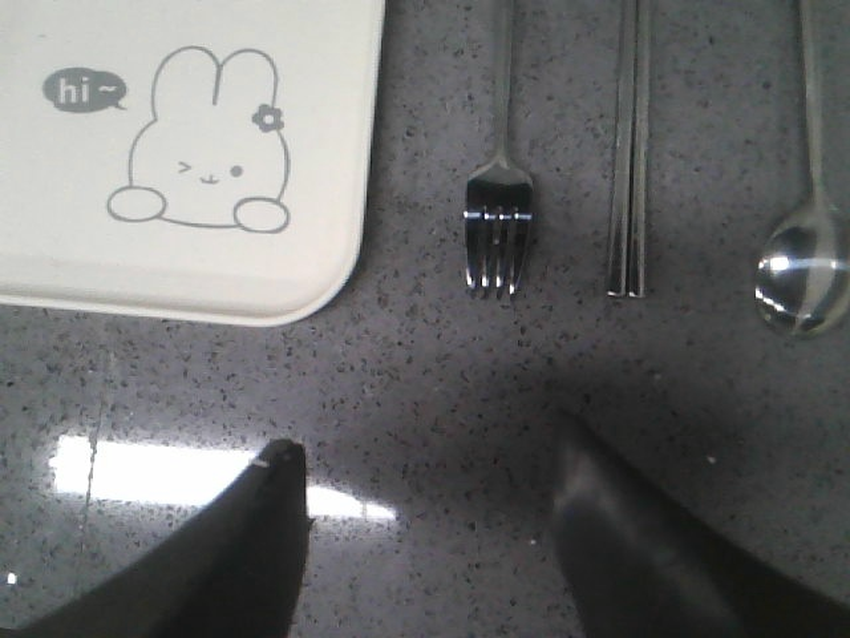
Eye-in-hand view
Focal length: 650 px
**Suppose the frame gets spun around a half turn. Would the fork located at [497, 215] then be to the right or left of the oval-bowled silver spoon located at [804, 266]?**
Right.

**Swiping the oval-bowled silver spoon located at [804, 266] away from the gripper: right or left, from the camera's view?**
Right.

